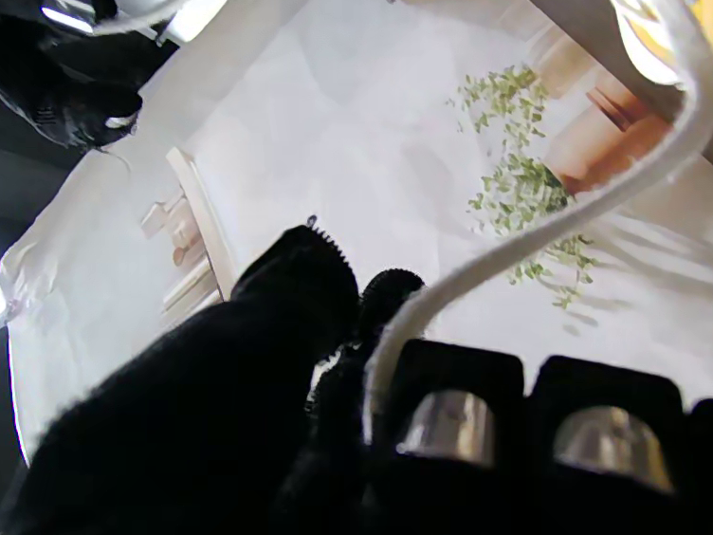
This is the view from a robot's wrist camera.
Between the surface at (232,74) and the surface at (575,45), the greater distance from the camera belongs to the surface at (232,74).
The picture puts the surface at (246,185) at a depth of 82.1cm.
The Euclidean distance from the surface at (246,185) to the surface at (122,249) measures 29.2cm.
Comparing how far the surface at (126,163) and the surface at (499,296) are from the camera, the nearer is the surface at (499,296).
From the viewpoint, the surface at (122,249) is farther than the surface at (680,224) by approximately 53.6cm.
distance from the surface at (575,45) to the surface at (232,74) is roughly 55.2cm
